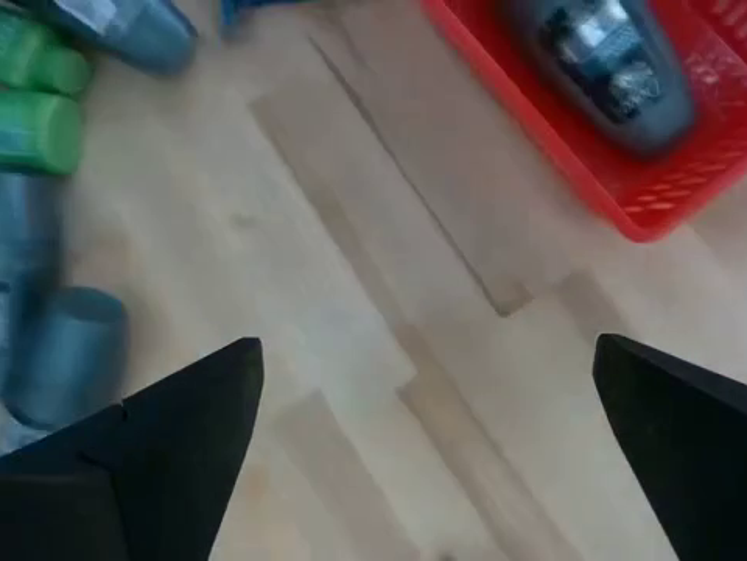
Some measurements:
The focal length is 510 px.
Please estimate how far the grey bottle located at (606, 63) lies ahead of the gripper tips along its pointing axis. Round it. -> Still 4 inches.
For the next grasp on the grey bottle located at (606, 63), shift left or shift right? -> right
